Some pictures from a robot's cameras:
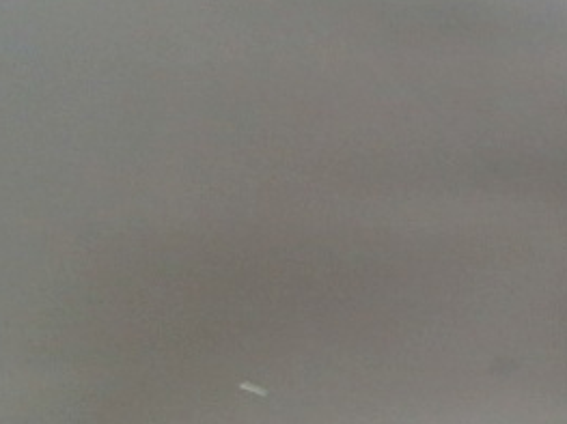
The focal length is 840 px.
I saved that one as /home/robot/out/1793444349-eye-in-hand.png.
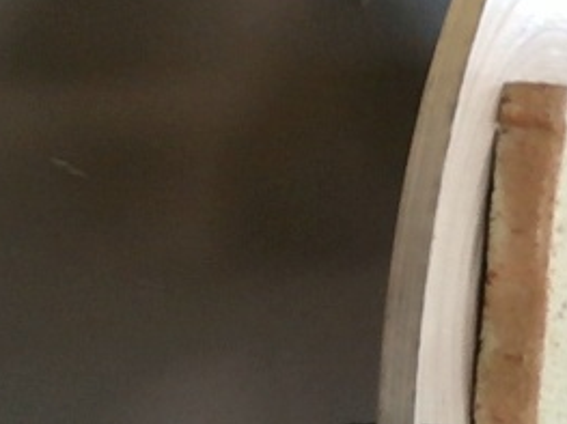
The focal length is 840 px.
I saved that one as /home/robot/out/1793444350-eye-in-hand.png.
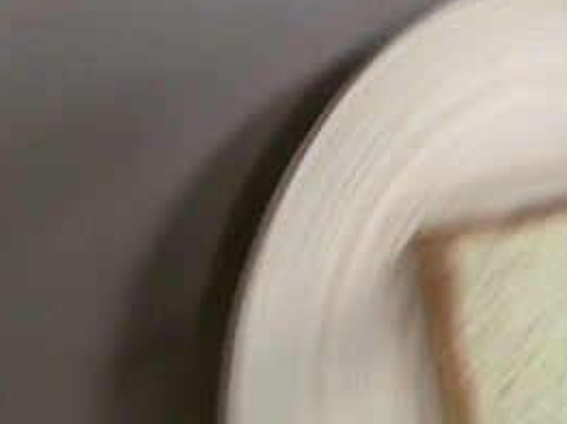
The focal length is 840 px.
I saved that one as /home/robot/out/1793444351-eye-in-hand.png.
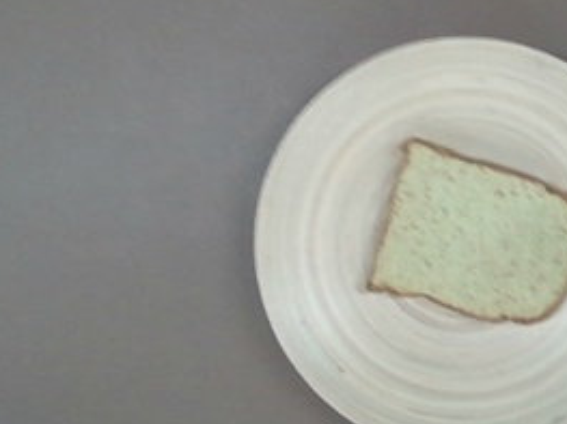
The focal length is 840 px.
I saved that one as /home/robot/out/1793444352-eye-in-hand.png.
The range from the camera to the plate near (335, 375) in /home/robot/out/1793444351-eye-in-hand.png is 28cm.
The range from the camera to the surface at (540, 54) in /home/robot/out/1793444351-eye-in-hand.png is 32cm.
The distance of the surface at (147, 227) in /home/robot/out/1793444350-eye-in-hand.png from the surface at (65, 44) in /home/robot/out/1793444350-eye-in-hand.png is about 6cm.
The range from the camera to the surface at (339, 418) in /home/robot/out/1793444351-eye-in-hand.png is 28cm.
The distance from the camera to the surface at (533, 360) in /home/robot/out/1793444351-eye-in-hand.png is 31cm.
